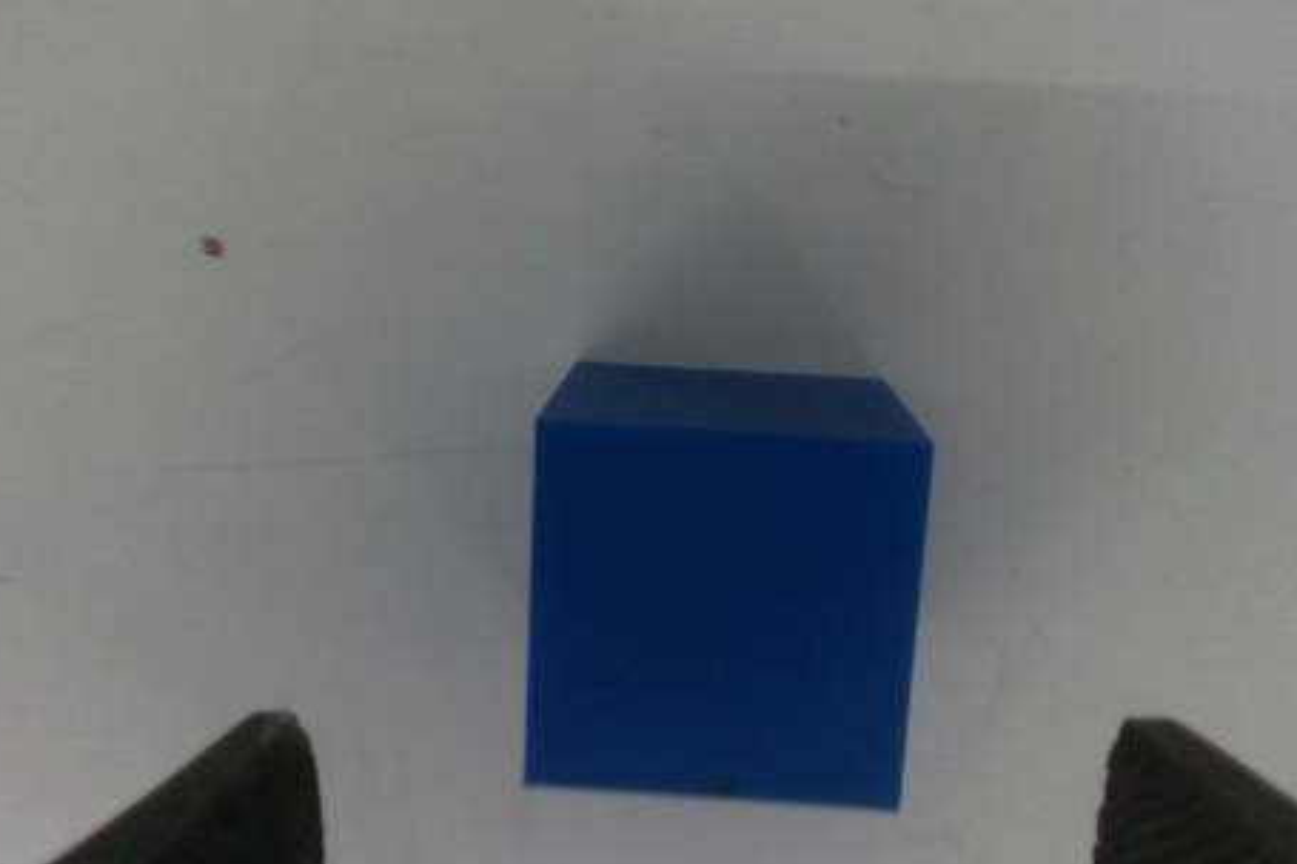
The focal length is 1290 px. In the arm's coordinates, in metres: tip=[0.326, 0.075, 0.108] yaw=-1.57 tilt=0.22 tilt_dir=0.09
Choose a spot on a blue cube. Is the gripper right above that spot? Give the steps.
Blue cube: pixel (731, 508)
Going straight down, the gripper lands at: (690, 678)
Error right in the image ≈ 0.005 m
Error up in the image ≈ 0.022 m
Image right, in the arm's axes = (cos(yaw), sin(yaw)) = (cos(-1.57), sin(-1.57)) = (0.001, -1.000)
Image up, in the arm's axes = (-sin(yaw), cos(yaw)) = (1.000, 0.001)
Move = error right * image right + error up * image up = 0.005 * (0.001, -1.000) + 0.022 * (1.000, 0.001) = (0.022, -0.005) m
New position = tip + move = (0.326, 0.075) + (0.022, -0.005) = (0.348, 0.070) m
Length of the move = sqrt(0.022^2 + (-0.005)^2) = 0.023 m
Lined up (within 0.02 m)? 0.023 >= 0.02, so no
